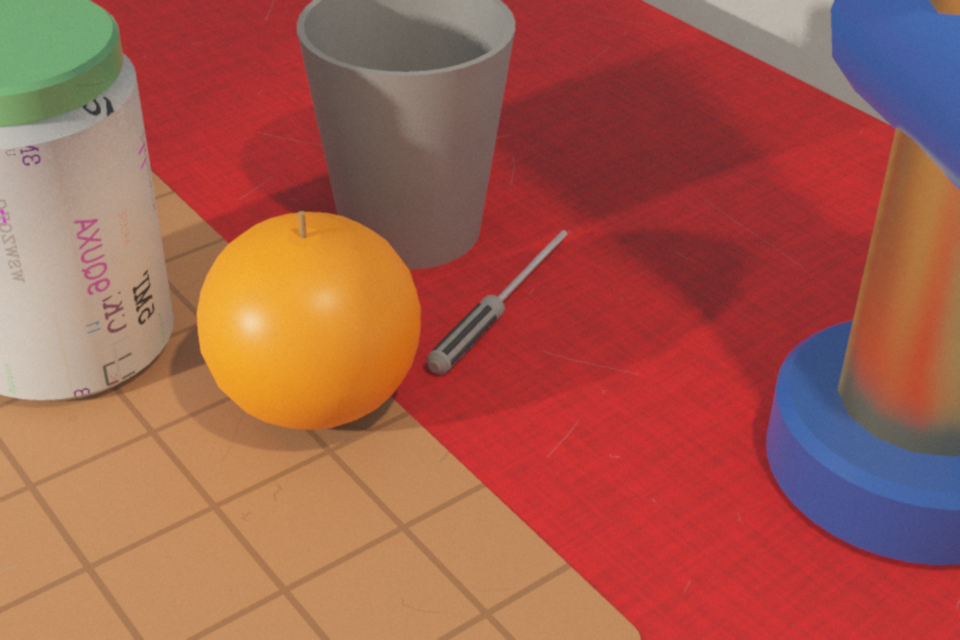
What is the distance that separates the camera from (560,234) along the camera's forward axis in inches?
25.01

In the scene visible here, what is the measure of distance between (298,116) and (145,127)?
0.256 feet

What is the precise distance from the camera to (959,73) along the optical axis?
0.390 meters

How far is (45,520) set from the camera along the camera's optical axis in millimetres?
502

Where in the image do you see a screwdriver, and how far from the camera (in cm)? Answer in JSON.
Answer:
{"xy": [478, 321], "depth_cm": 57.9}

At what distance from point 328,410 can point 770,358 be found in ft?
0.620

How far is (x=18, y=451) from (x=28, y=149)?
121 mm

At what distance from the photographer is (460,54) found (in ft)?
2.063

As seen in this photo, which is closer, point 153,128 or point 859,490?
point 859,490

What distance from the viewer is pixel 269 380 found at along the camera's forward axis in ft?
1.631

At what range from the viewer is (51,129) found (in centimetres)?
48.0

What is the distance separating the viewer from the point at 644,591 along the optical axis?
0.480 m

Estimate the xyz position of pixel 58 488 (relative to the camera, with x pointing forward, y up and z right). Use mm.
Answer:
(514, -62, -154)

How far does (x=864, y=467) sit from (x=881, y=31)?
0.488 ft

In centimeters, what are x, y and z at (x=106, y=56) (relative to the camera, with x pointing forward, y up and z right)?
(48.9, 9.2, -13.0)

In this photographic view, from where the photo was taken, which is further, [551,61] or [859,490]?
[551,61]

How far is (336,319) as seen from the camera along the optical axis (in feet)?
1.616

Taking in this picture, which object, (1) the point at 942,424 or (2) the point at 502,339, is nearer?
(1) the point at 942,424
